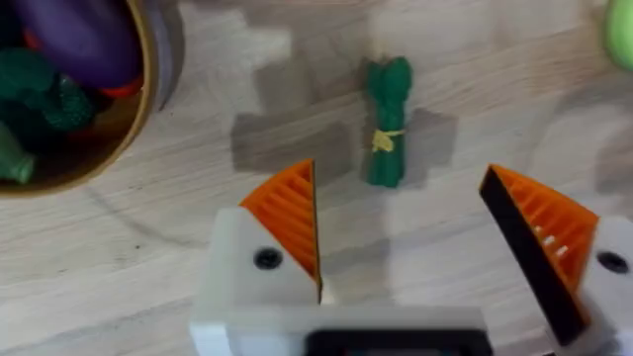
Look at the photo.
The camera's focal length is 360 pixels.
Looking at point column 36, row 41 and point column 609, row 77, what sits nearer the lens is point column 36, row 41.
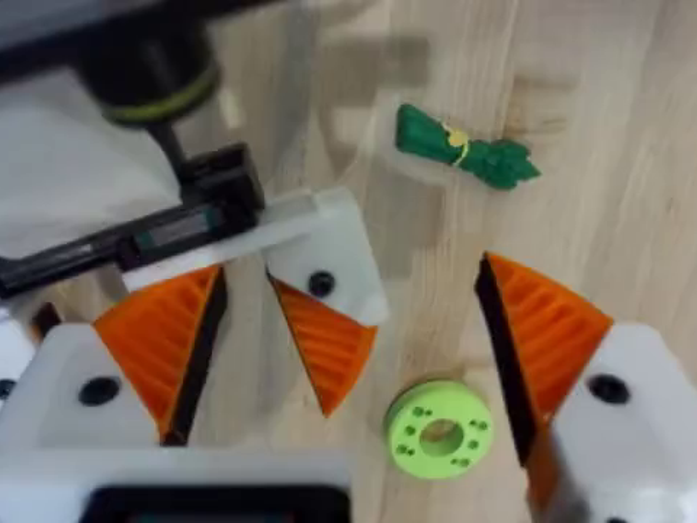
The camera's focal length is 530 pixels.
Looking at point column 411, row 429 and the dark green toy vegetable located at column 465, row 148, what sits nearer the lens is the dark green toy vegetable located at column 465, row 148.
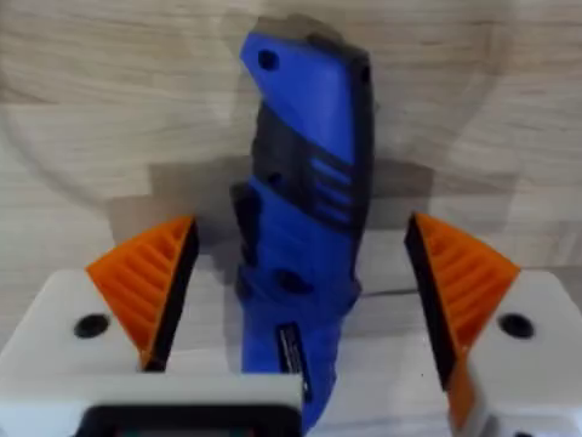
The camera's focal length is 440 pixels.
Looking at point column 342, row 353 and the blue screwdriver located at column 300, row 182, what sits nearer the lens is the blue screwdriver located at column 300, row 182.
